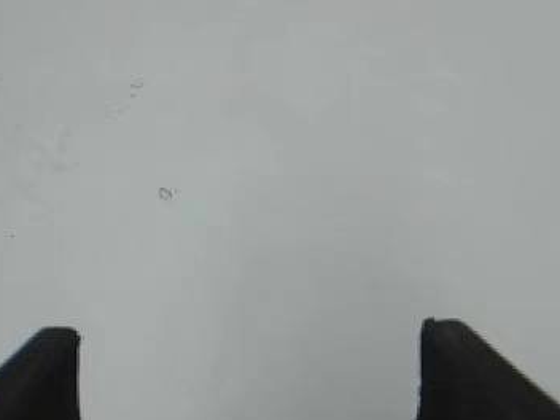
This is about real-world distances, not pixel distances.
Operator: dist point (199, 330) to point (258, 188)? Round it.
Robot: Approximately 9 cm
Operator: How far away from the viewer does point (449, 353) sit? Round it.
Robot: Approximately 11 cm
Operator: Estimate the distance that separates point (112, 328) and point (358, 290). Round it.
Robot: Approximately 12 cm
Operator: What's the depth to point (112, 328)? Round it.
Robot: Approximately 36 cm
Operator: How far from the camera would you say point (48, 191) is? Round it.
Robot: Approximately 40 cm
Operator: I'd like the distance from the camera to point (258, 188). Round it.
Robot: Approximately 41 cm
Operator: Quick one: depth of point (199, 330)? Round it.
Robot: Approximately 36 cm
